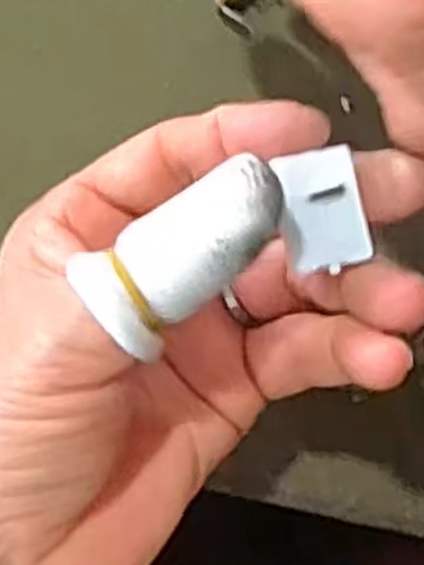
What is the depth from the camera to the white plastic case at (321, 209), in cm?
20.4
